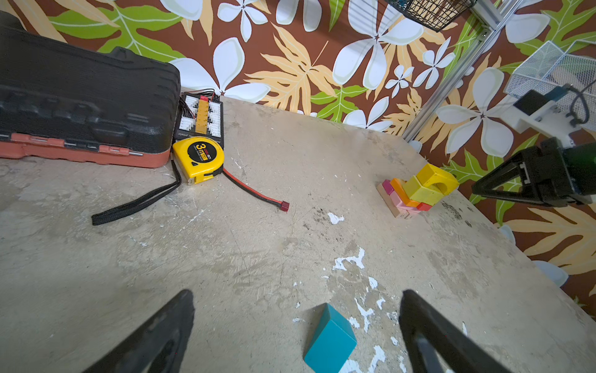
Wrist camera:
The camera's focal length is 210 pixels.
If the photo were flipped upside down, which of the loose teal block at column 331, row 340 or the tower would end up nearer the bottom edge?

the tower

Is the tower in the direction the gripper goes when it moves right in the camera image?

yes

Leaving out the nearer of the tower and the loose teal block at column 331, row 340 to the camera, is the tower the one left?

yes

